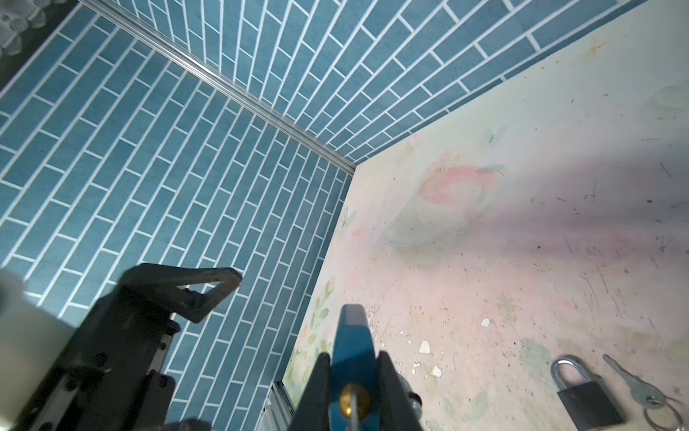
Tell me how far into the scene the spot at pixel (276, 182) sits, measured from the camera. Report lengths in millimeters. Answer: It's 808 millimeters away.
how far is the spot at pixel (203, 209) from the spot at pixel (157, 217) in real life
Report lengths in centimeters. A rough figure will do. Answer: That's roughly 11 centimeters.
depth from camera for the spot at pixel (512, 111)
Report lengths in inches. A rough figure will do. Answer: Close to 16 inches.
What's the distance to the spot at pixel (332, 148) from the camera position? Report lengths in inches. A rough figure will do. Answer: That's 35 inches.
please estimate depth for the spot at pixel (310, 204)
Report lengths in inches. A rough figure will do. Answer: 34 inches, roughly.
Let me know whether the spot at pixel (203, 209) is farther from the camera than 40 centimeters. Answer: Yes.
